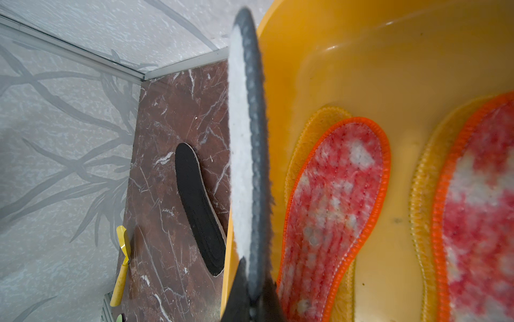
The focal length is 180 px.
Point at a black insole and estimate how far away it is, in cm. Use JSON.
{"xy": [204, 223], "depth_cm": 29.9}
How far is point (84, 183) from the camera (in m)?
0.559
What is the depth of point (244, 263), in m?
0.066
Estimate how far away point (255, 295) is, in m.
0.066
